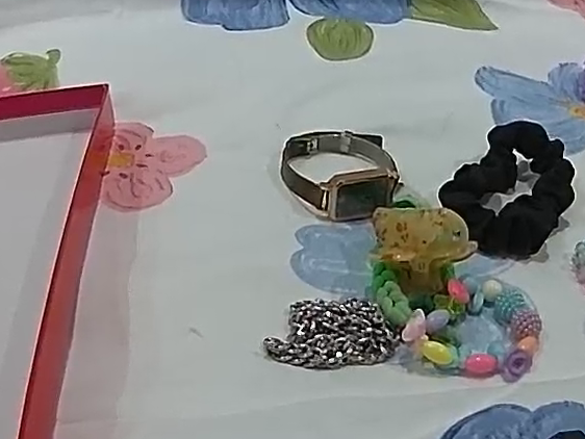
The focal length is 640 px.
> Which side edge of the image is the black scrunchie seen at (513,232) close to, right or left?
right
> Which side edge of the image is the black scrunchie seen at (513,232) not nearer to than the watch seen at (351,195), left or right?
left
